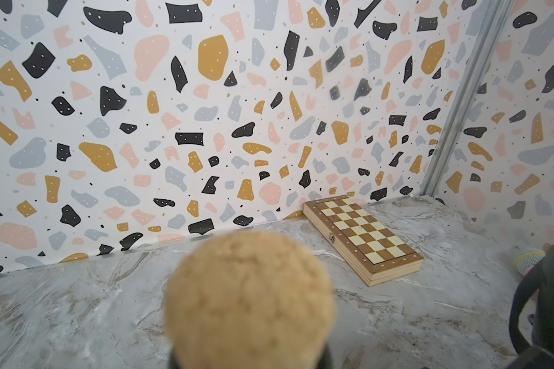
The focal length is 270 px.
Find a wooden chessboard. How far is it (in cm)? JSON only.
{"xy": [380, 256], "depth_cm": 50.4}
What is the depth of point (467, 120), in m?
0.681
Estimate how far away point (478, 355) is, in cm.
38.7
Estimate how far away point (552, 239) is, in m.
0.563
